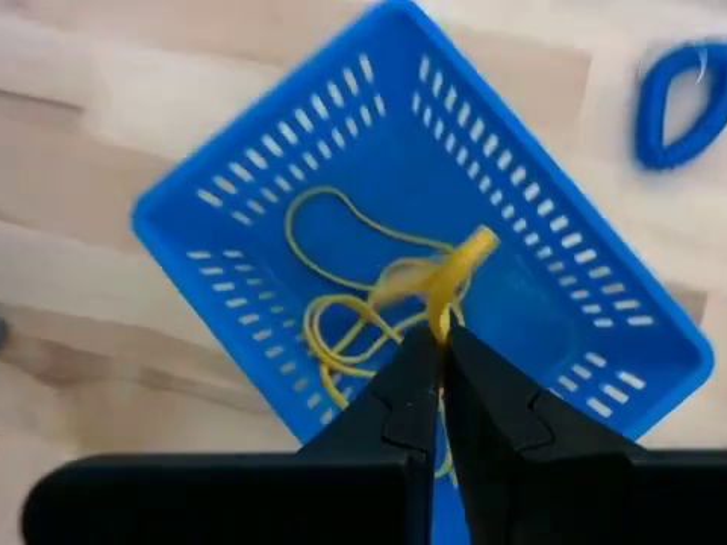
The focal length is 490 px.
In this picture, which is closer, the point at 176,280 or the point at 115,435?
the point at 176,280

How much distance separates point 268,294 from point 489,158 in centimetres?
9.9

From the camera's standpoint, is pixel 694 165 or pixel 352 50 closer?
pixel 352 50

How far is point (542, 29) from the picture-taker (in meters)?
0.203

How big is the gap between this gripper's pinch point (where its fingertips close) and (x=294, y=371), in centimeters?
7.5

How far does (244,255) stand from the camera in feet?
0.675

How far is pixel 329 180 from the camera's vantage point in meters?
0.207

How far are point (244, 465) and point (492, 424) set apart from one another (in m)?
0.043

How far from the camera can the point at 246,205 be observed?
19.3 centimetres

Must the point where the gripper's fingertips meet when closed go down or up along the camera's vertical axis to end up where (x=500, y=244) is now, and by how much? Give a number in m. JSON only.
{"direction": "up", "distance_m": 0.029}

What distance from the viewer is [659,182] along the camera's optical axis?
19.6 centimetres

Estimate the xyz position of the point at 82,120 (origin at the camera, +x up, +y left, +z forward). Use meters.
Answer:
(0.067, 0.122, 0.223)

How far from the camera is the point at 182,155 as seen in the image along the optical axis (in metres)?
0.218

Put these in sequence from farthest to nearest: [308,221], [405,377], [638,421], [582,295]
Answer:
[308,221] > [582,295] > [638,421] > [405,377]

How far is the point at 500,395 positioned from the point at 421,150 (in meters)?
0.149

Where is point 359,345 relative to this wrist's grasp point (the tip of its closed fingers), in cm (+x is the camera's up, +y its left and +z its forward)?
(-1.2, 2.0, 9.3)

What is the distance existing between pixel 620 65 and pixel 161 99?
7.79 inches

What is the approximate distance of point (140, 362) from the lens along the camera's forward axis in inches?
8.50

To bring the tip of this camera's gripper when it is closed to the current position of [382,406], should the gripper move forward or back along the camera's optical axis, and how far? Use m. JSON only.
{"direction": "back", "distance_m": 0.039}

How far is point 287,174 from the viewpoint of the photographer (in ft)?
0.633

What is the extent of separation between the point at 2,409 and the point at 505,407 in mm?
235

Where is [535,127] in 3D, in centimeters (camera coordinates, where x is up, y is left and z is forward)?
(6.1, -7.3, 20.2)

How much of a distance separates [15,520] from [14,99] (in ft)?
0.594

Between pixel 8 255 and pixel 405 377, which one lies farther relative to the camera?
pixel 8 255

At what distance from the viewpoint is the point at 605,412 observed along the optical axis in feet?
0.515

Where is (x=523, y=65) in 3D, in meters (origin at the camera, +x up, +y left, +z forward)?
(0.088, -0.068, 0.203)

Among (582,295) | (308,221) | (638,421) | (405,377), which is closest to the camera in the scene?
(405,377)
